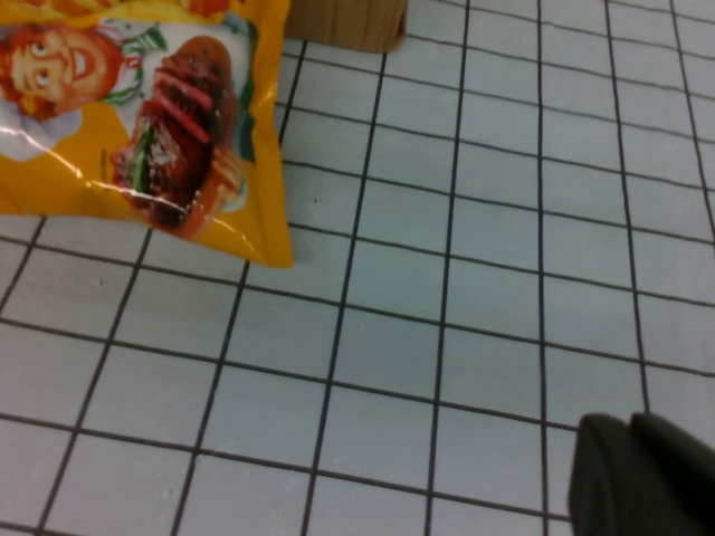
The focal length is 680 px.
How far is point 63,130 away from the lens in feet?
0.863

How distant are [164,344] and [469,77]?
0.787 feet

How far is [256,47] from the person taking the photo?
1.036ft

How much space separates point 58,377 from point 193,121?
0.118 metres

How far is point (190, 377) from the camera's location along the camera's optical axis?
0.286 metres

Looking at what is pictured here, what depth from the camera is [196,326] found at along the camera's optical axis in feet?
0.978

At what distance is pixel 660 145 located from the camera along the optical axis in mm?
397

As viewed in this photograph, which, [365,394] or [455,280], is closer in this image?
[365,394]

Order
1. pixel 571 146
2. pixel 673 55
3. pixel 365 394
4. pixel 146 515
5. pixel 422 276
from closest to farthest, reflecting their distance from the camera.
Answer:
pixel 146 515 → pixel 365 394 → pixel 422 276 → pixel 571 146 → pixel 673 55

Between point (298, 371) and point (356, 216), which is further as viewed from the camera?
point (356, 216)

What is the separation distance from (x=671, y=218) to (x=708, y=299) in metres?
0.051

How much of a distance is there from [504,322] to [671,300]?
9.0 centimetres

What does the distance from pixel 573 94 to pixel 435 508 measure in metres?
0.265

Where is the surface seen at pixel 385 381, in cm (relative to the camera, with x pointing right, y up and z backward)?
(1.3, -4.3, -29.7)

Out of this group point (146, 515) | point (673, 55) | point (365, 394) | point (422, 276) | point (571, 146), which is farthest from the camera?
point (673, 55)

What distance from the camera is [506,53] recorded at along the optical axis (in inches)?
16.58

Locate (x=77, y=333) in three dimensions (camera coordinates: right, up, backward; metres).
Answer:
(-0.118, -0.021, -0.289)

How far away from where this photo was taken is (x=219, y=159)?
28.0 cm

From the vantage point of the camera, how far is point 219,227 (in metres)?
0.281

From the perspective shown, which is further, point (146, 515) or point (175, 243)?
point (175, 243)

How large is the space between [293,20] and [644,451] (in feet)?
1.129

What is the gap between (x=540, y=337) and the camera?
0.319m

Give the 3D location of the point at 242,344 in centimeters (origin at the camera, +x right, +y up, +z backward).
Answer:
(-4.9, -2.7, -29.7)
